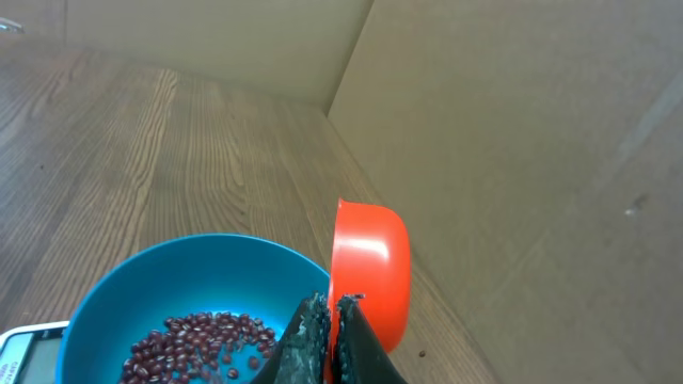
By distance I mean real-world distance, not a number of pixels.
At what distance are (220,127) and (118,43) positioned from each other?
14.85 inches

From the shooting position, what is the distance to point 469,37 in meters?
0.507

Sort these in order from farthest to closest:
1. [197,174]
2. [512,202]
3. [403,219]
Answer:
[403,219] → [197,174] → [512,202]

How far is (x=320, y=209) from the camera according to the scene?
54.7cm

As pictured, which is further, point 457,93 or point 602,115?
point 457,93

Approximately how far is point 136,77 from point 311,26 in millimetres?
417

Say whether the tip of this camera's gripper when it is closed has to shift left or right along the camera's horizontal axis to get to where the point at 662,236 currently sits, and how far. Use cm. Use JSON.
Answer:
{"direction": "right", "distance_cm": 25.7}

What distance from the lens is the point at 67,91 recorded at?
1.900ft

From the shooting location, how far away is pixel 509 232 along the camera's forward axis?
39.5 cm

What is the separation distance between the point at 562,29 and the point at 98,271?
21.07 inches

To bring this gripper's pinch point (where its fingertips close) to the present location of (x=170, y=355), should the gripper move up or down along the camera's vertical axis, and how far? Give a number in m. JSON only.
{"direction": "down", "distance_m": 0.077}

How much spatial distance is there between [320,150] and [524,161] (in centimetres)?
43.8

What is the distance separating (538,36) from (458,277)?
0.310 metres

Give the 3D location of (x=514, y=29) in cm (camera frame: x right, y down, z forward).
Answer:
(22.3, -20.4, 43.5)

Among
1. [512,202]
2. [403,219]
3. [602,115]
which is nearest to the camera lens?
[602,115]

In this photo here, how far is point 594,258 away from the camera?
0.312 metres

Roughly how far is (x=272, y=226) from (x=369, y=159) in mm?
317

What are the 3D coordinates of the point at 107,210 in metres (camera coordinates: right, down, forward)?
(-0.258, 0.023, 0.384)

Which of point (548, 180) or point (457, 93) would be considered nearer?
point (548, 180)

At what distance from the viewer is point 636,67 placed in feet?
1.012

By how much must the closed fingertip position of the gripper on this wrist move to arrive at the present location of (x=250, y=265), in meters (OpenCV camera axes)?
(-0.070, 0.025, 0.182)

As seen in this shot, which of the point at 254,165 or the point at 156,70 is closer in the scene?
the point at 254,165

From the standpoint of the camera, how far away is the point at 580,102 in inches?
13.69

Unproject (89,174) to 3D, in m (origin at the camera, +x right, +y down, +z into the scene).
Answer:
(-0.307, -0.019, 0.423)

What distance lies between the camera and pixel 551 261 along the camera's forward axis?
34.7 cm

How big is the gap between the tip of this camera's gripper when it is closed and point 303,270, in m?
0.182

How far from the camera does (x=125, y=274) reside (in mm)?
213
